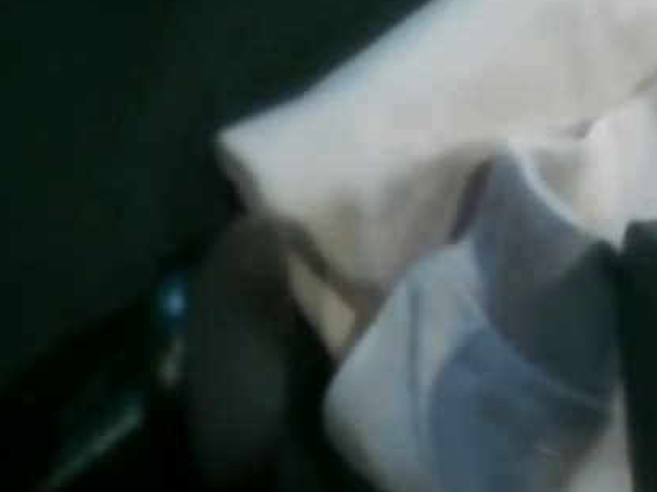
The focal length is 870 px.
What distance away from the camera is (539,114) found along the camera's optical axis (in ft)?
0.457

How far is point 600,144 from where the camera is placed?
0.461 feet

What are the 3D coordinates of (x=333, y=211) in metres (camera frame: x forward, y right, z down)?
(0.132, 0.001, -0.005)

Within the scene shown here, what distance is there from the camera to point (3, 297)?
13.3 centimetres

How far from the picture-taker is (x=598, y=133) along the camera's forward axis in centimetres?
14.1

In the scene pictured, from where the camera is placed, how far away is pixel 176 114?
138 mm

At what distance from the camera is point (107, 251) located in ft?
0.444

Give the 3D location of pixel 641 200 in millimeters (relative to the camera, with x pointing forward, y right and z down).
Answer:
(143, 53, -8)

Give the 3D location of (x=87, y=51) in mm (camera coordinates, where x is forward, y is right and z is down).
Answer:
(136, -34, -28)

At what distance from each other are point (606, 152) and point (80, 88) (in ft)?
0.268

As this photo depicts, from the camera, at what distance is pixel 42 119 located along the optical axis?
13.5 centimetres

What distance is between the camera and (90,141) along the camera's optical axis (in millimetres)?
136

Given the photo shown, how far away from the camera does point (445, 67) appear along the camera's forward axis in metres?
0.137
